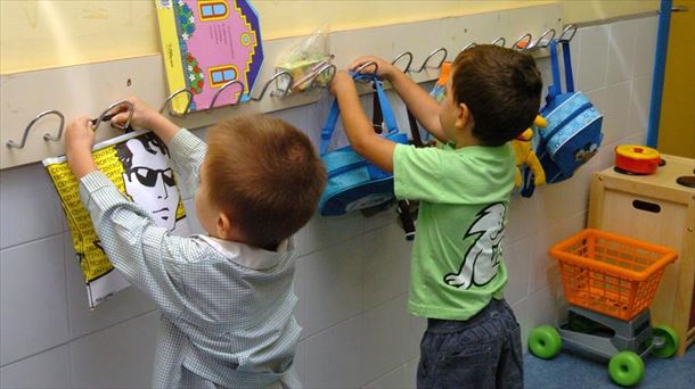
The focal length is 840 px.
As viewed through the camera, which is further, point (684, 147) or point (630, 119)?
point (684, 147)

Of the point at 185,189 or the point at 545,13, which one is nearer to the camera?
the point at 185,189

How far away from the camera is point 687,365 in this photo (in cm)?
259

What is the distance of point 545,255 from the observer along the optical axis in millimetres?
2588

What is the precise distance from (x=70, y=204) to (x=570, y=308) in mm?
1748

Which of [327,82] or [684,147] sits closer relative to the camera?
[327,82]

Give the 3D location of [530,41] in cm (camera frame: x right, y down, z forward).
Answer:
(48, -40, 220)

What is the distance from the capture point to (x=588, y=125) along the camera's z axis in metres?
2.12

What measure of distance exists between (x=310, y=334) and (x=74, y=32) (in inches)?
34.2

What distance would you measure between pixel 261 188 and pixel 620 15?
1.80 m

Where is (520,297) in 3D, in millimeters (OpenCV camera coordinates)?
(517, 309, 2527)

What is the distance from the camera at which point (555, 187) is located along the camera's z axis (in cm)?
253

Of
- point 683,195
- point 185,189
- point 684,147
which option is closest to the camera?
point 185,189

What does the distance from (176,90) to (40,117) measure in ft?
0.80

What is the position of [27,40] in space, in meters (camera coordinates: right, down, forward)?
(-0.47, -0.23, 1.25)

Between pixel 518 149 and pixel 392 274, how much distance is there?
1.43ft

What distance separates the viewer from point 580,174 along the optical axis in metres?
2.66

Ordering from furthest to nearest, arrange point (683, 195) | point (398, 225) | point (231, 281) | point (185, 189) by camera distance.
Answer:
point (683, 195) > point (398, 225) > point (185, 189) > point (231, 281)

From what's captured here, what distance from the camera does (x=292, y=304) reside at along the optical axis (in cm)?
138

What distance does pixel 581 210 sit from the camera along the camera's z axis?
273 centimetres

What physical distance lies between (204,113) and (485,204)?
0.56 metres

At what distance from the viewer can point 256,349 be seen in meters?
1.30

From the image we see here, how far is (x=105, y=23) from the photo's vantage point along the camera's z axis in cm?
134
